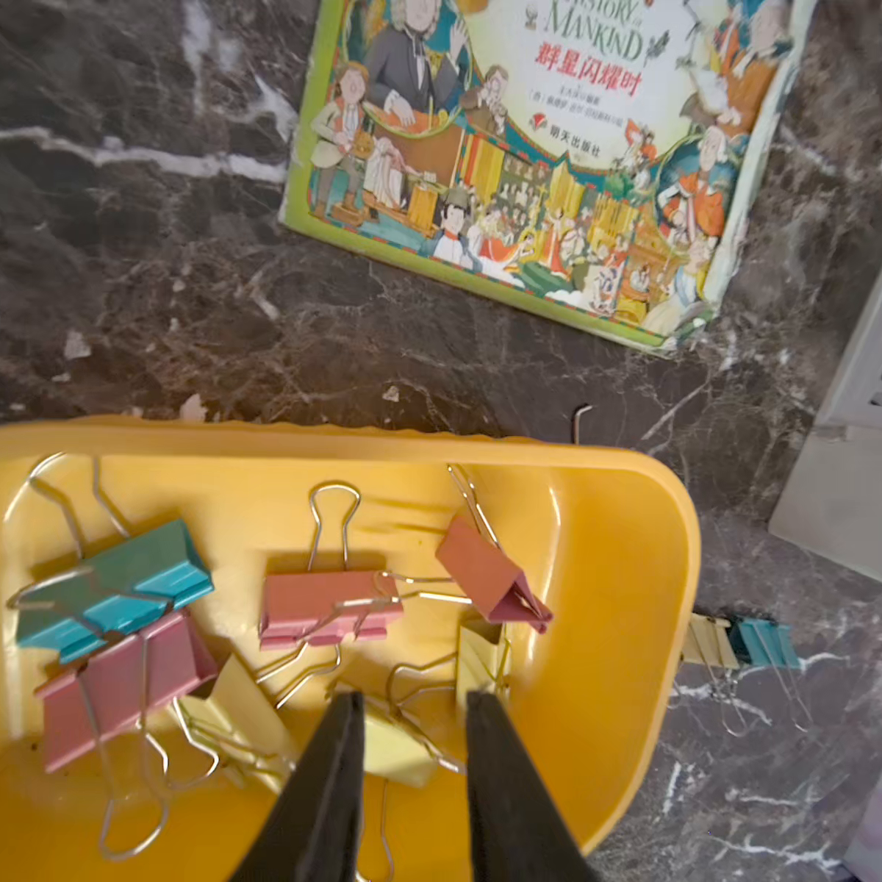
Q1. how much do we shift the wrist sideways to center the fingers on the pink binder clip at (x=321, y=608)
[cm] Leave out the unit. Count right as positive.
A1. -3.4

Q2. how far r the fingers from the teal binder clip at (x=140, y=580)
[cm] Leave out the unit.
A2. 10.3

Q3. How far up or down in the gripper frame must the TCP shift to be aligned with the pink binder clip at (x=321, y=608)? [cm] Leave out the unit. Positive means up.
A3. -4.4

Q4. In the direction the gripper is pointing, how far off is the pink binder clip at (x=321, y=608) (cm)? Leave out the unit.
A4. 7.2

